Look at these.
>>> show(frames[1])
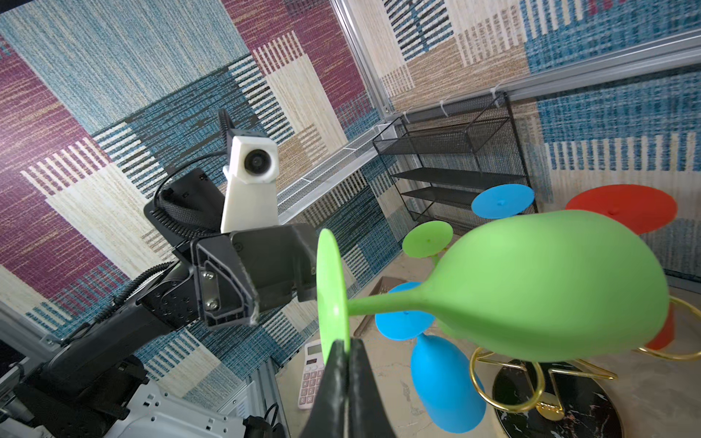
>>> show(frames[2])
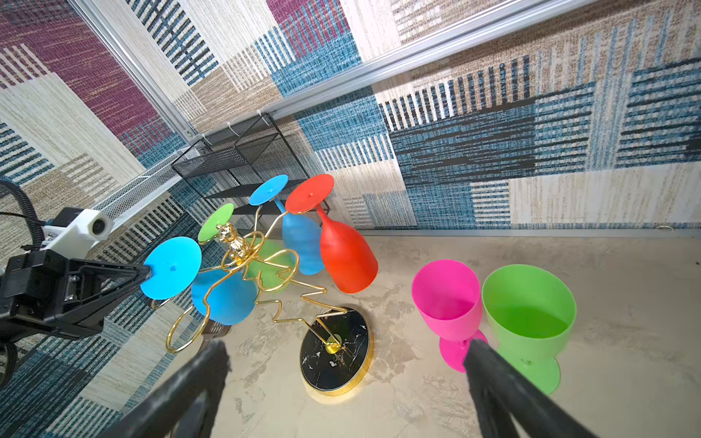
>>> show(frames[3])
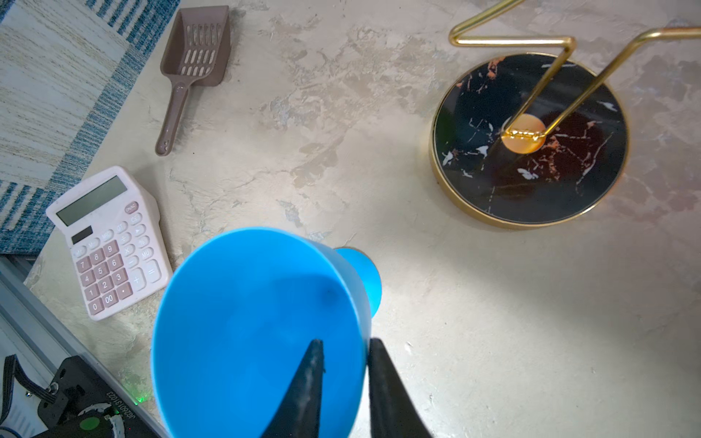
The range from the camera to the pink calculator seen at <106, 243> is 29.8 cm.
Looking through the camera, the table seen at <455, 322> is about 22.3 cm away.
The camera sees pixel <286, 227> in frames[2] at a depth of 44.4 cm.
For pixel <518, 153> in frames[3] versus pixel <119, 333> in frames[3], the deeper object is pixel <119, 333> in frames[3].
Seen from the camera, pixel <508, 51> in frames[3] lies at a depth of 25.6 cm.
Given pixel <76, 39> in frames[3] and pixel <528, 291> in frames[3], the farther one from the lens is pixel <76, 39> in frames[3].
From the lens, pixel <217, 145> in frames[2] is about 72.9 cm away.
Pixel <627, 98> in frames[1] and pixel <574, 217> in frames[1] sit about 43.6 cm from each other.
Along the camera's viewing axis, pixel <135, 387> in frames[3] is 28.1 cm out.
